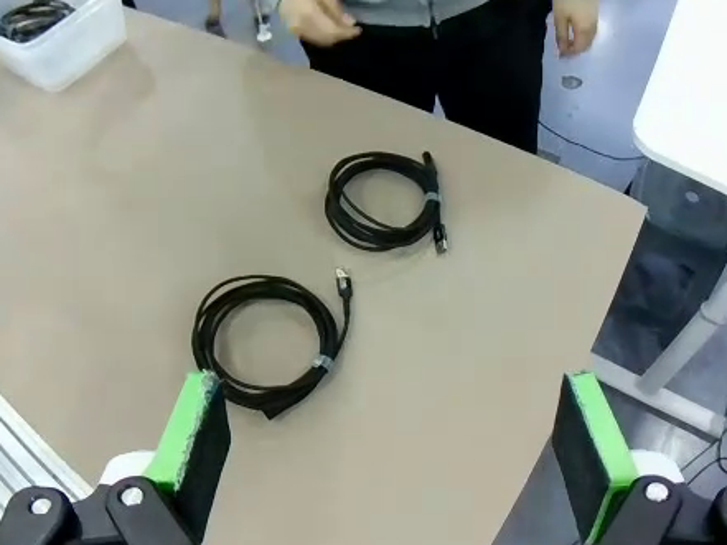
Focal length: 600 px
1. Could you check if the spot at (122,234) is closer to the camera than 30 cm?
no
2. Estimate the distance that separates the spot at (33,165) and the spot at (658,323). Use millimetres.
~1510 mm
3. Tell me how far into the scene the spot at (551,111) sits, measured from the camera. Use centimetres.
~197.8 cm
